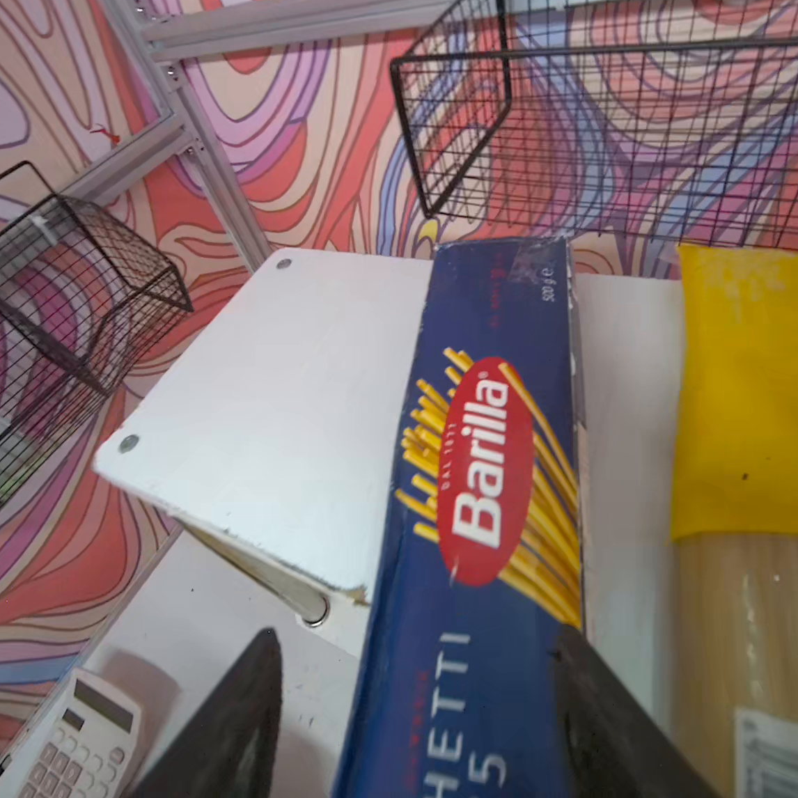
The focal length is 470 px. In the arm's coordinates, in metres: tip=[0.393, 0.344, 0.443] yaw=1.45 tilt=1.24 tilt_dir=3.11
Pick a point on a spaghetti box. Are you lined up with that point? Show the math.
Spaghetti box: at (496, 314)
Spot straight below the gripper: (437, 697)
Gap right in the image ≈ 0.034 m
Gap up in the image ≈ 0.134 m
Image right, in the arm's axes = (cos(yaw), sin(yaw)) = (cos(1.45), sin(1.45)) = (0.121, 0.993)
Image up, in the arm's axes = (-sin(yaw), cos(yaw)) = (-0.993, 0.121)
Move = gap right · image right + gap up · image up = 0.034 · (0.121, 0.993) + 0.134 · (-0.993, 0.121) = (-0.129, 0.050) m
Goal = tip + move = (0.393, 0.344) + (-0.129, 0.050) = (0.264, 0.394) m
Length of the move = √((-0.129)² + 0.050²) = 0.138 m
Lined up (within 0.02 m)? 0.138 ≥ 0.02, so no
